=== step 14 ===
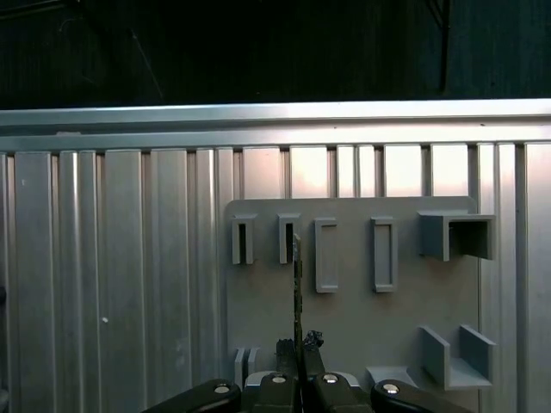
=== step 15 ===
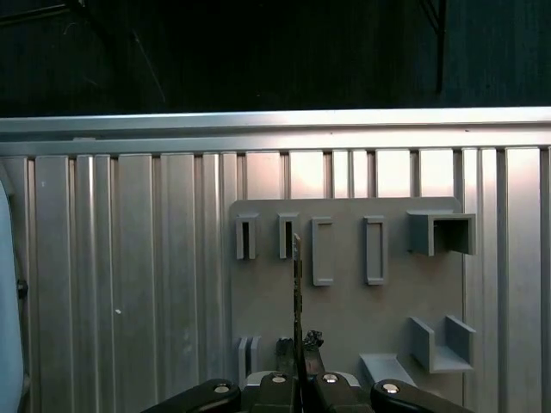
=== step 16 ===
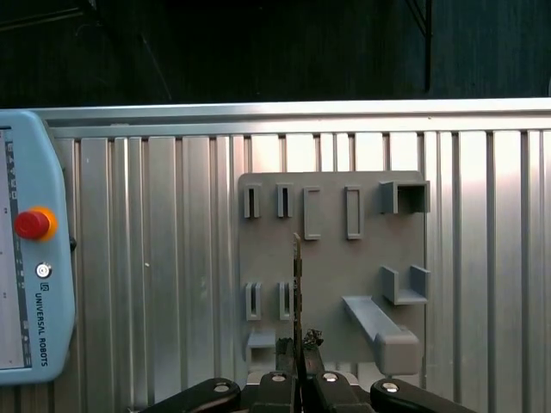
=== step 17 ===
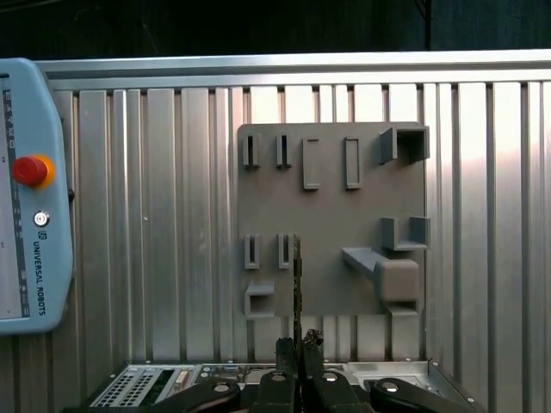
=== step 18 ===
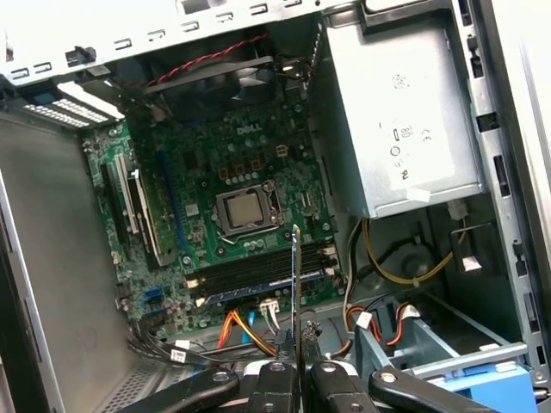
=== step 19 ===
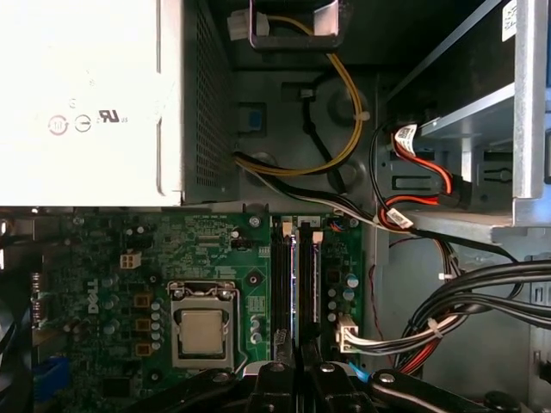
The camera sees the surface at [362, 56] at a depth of 22.5cm.
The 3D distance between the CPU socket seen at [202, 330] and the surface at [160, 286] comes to 4.6cm.
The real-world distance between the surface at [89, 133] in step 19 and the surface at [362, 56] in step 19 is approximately 18.3cm.
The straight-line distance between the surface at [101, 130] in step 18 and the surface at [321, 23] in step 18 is 26.9cm.
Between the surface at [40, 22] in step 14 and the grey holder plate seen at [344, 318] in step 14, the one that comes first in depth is the grey holder plate seen at [344, 318] in step 14.
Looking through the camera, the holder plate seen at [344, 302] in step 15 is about 30.5cm away.
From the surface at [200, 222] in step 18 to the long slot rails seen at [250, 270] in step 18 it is 7.6cm.
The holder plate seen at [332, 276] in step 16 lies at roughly 38.3cm from the camera.
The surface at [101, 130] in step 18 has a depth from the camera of 37.4cm.
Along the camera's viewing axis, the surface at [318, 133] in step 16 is 38.8cm out.
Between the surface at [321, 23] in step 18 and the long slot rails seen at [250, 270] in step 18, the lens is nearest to the surface at [321, 23] in step 18.
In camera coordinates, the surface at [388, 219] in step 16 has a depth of 38.2cm.
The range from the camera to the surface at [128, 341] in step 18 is 35.7cm.
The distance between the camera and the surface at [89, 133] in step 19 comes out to 10.9cm.
